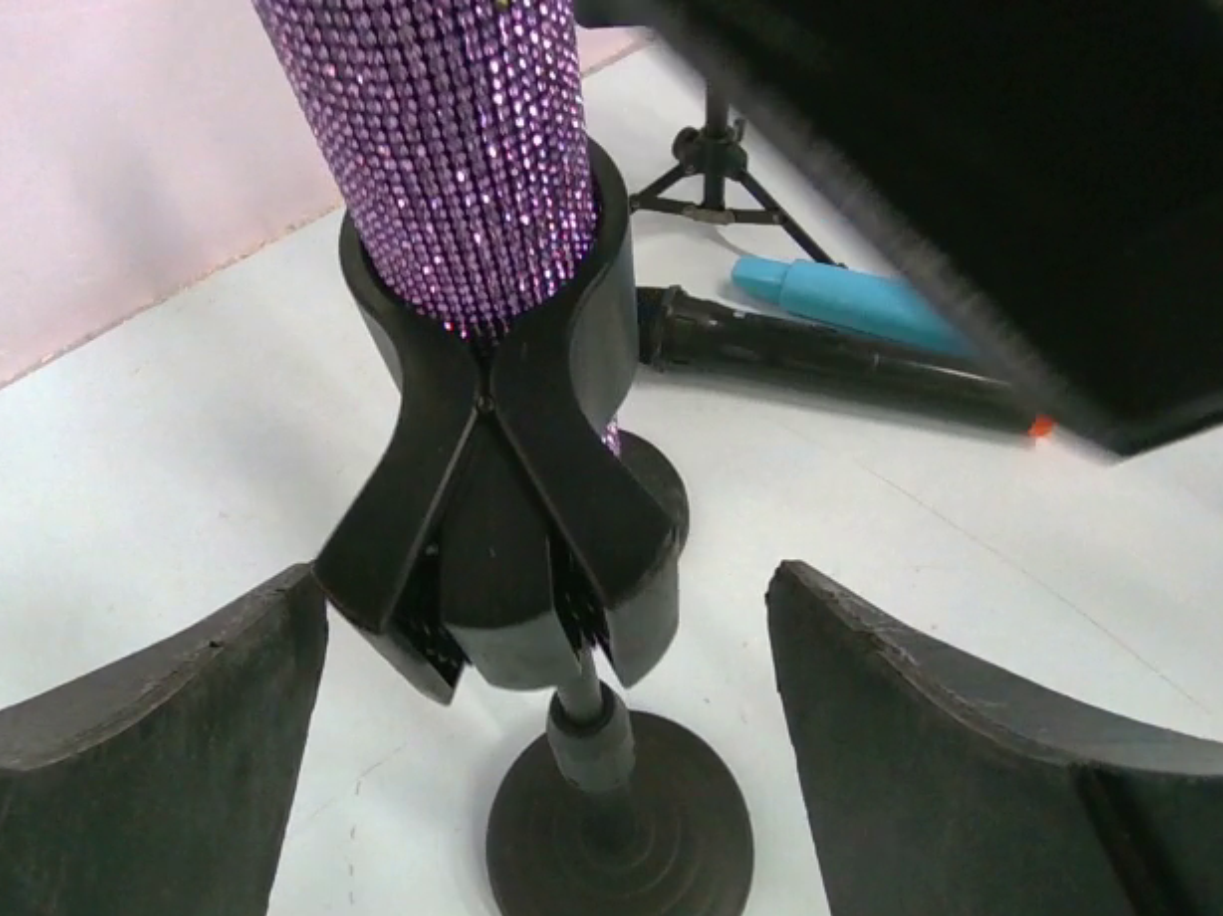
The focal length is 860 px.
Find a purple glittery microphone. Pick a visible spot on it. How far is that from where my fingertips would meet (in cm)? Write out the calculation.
Where the fingertips would meet: pixel (546, 589), depth ≈ 14.9 cm
Purple glittery microphone: pixel (435, 80), depth ≈ 10.5 cm
Forward = object depth - fingertip depth = 10.5 - 14.9 = -4.4 cm
Right of the fingertips ≈ -1.3 cm
Down from the fingertips ≈ -6.8 cm
Total distance = √(forward² + right² + down²) = √((-4.4)² + (-1.3)² + (-6.8)²) = 8.2 cm
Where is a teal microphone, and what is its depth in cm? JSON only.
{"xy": [863, 303], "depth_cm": 49.1}
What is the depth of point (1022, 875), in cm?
6.9
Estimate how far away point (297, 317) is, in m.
0.582
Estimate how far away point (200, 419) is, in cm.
53.5
